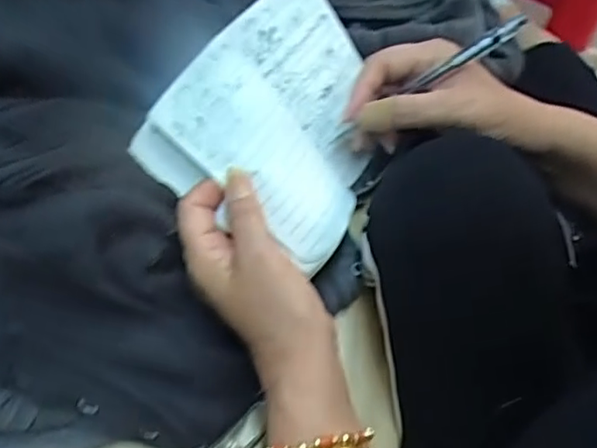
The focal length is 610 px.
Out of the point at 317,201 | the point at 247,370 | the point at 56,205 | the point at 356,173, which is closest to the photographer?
the point at 56,205

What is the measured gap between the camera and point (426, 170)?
38.0 centimetres

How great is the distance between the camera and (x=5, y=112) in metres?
0.303

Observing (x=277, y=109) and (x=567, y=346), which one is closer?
(x=277, y=109)

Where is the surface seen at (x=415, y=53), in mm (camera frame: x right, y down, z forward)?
(77, -112, 403)

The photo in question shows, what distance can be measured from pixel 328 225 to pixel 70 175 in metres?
0.155

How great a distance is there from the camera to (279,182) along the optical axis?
368 millimetres

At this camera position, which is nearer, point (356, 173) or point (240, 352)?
point (240, 352)

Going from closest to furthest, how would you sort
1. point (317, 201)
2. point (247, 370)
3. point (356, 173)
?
point (247, 370) < point (317, 201) < point (356, 173)

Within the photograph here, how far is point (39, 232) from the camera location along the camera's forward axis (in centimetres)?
29.4

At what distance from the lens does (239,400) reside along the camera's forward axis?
0.331 m

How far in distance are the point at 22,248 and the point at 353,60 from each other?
10.18 inches

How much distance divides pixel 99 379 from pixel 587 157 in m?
0.344

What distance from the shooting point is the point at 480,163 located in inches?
15.64

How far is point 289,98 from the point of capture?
40.2 cm

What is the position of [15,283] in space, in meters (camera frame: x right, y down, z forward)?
(-0.140, 0.029, 0.292)

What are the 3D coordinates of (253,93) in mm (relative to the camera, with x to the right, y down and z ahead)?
(-28, -82, 380)

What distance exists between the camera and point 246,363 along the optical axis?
335 millimetres

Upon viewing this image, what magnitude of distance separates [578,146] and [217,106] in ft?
0.804

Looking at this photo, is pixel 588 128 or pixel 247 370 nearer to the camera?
pixel 247 370

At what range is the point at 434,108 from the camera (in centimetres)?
38.2

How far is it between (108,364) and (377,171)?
22.5cm

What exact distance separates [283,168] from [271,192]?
0.021 meters
